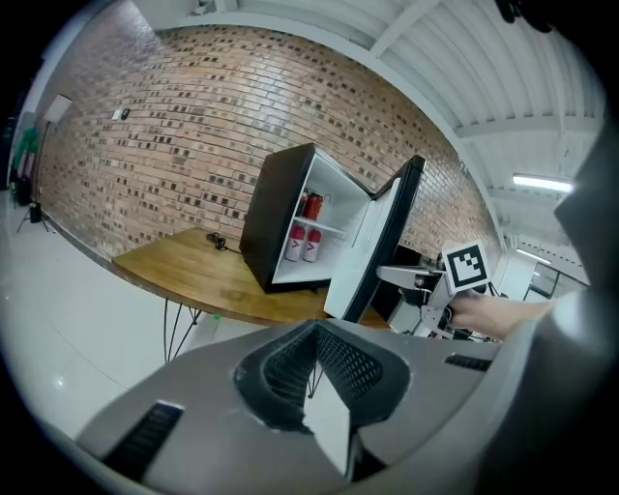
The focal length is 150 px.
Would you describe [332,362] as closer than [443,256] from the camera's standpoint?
Yes

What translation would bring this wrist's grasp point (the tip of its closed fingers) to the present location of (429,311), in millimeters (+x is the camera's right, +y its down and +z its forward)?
(187, 63, 82)

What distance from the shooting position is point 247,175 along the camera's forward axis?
0.85 metres

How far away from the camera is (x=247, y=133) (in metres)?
0.77

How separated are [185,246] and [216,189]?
47.7 centimetres

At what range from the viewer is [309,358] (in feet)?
0.28

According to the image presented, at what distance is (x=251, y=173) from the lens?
0.85m

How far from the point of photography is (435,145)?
1.11 metres

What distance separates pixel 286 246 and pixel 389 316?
2.347 feet

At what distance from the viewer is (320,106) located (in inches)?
32.13

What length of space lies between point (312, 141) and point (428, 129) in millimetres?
1316

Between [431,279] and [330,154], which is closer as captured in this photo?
[431,279]

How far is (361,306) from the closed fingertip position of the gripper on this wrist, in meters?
0.23

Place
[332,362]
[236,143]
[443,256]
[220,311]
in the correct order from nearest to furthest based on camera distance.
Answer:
1. [332,362]
2. [443,256]
3. [220,311]
4. [236,143]

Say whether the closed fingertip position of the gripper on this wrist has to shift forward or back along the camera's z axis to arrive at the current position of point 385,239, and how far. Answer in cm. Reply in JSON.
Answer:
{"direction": "forward", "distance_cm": 16.0}

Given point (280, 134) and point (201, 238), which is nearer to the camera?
point (201, 238)

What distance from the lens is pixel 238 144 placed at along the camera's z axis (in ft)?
2.55

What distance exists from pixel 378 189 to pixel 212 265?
3.992 feet

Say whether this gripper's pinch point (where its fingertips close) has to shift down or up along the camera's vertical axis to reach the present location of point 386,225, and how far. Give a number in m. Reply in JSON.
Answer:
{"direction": "up", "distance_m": 0.086}

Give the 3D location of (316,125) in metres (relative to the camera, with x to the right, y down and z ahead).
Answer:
(0.023, -0.816, 0.854)

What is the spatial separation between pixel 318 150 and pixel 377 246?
0.32 meters

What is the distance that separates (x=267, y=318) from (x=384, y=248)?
34.2 cm

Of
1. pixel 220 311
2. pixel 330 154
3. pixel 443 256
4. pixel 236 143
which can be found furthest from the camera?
pixel 330 154

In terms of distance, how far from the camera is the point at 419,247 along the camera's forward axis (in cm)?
140.5

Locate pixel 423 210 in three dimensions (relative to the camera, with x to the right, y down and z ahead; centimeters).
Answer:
(112.8, -33.1, 128.0)

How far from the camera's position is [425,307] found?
20.3 cm

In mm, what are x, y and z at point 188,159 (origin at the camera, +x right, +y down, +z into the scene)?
(-831, -555, 711)
